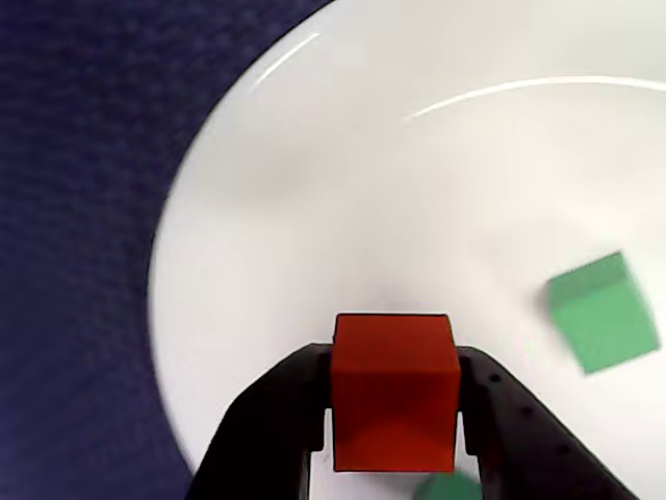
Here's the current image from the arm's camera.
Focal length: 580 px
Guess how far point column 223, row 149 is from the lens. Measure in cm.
Point column 223, row 149 sits about 14.5 centimeters away.
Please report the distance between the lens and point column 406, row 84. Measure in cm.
Depth: 13.9 centimeters.
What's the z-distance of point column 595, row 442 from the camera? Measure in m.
Maybe 0.167 meters.
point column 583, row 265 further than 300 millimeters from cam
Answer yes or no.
no
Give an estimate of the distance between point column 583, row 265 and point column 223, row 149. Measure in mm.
About 101 millimeters.
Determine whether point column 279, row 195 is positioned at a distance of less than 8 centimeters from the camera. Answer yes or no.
no
